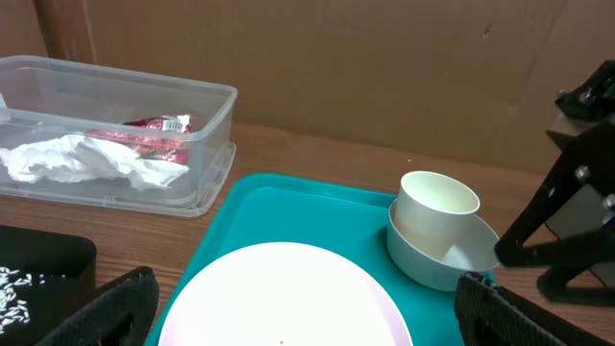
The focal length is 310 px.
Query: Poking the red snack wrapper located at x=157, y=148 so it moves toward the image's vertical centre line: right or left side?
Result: Left
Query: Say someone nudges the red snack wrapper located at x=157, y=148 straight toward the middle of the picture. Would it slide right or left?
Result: Right
